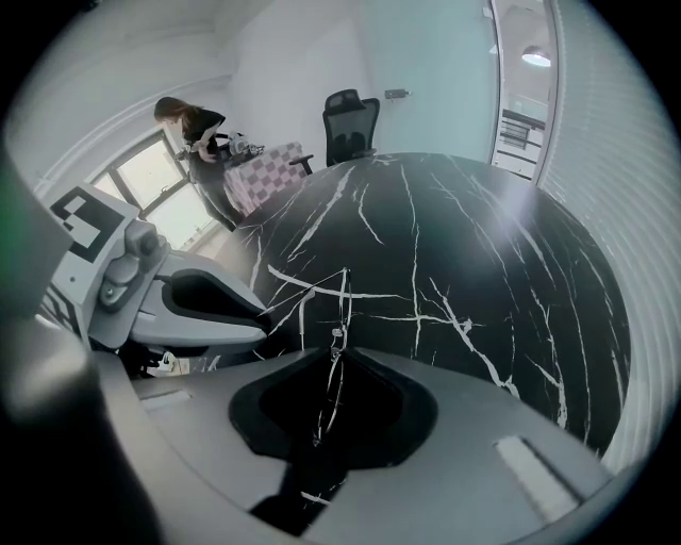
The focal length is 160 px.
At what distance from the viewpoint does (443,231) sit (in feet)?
0.639

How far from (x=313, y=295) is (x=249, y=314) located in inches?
2.73

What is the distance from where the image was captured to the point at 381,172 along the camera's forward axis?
369mm

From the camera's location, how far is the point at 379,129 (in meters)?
1.185

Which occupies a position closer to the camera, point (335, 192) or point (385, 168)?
point (335, 192)

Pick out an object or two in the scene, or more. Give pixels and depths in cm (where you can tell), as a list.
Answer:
- office chair [351,118]
- checked cloth [267,171]: 109.4 cm
- person [197,133]
- glasses [346,288]

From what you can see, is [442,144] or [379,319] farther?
[442,144]

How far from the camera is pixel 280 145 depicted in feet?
3.748

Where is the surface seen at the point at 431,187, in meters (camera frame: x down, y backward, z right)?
(-0.163, -0.276, 0.182)

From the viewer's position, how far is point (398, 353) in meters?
0.119

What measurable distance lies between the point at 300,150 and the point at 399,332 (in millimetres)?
1629

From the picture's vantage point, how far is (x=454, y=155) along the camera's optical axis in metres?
0.400

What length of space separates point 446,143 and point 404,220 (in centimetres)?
155.3

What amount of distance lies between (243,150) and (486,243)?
163.6 centimetres

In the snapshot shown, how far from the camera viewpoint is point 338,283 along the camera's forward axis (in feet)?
0.586

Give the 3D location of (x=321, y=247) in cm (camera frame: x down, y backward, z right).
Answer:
(-3.1, -22.5, -2.6)

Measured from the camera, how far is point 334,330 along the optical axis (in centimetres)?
14.5

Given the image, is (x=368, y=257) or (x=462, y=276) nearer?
(x=462, y=276)
